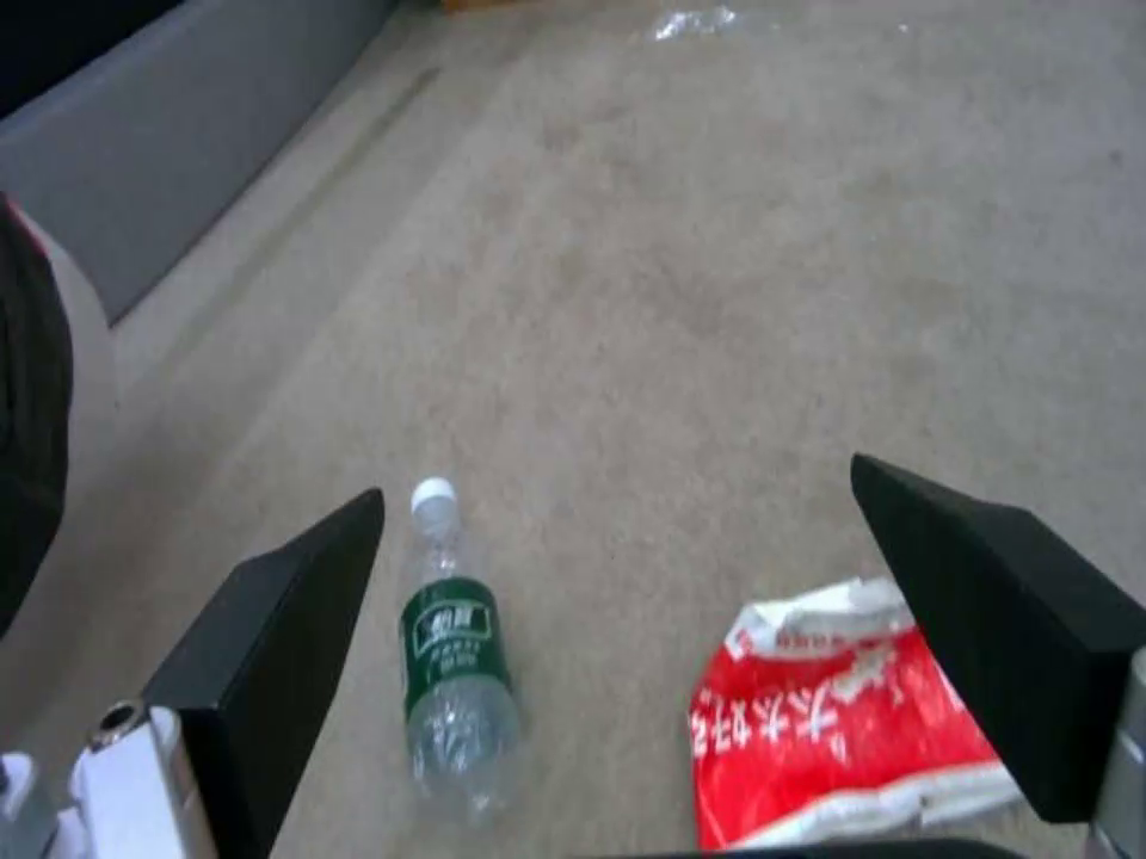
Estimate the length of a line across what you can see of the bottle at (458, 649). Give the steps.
Real span ≈ 5.2 cm
Endpoints: (403, 653), (502, 647)
Apparent span = √((502 - 403)² + (653 - 647)²) = 99 px
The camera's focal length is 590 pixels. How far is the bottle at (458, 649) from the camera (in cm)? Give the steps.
Depth = focal length · real span / apparent span = 590 · 5.2 / 99 = 31.0 cm
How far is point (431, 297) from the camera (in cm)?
60.5
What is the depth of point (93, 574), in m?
0.483
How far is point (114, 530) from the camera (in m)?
0.508
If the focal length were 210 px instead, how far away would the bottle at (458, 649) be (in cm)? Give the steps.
Depth = focal length · real span / apparent span = 210 · 5.2 / 99 = 11.0 cm
